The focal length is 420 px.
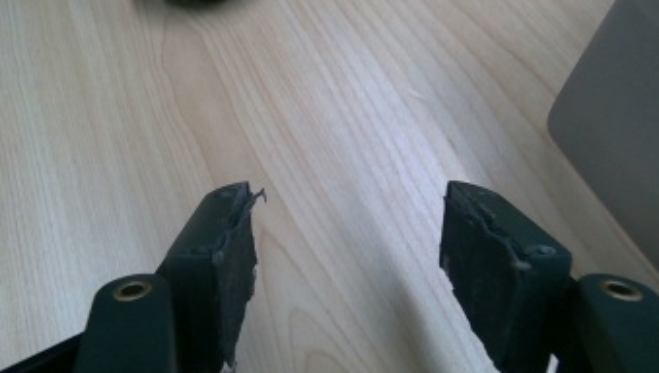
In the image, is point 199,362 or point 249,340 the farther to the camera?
point 249,340

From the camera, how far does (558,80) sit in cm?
17.4

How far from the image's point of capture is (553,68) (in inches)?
6.93

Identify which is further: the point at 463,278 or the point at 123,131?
the point at 123,131

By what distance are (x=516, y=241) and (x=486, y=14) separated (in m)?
0.149

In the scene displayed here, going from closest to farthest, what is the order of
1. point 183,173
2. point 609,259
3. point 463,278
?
point 463,278, point 609,259, point 183,173

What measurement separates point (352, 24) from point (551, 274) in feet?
0.511

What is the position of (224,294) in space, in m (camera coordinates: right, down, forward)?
(-0.019, 0.019, 0.074)

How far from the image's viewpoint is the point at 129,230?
0.166m

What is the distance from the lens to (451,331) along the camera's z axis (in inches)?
5.53

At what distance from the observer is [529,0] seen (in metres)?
0.191

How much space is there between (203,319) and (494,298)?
0.173 ft

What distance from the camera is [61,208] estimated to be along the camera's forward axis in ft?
0.567

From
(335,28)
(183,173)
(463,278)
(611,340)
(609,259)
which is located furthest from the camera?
(335,28)

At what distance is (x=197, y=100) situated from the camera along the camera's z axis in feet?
0.615

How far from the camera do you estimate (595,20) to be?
0.603 ft

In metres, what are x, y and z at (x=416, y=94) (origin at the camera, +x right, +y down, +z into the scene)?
(0.036, -0.038, 0.178)

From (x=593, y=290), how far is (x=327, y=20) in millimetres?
167

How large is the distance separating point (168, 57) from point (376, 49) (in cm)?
9.8

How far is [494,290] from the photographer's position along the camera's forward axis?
78mm

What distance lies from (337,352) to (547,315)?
84mm

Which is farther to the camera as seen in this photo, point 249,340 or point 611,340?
point 249,340

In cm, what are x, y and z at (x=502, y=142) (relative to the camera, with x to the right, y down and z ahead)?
(6.7, -1.7, 16.5)
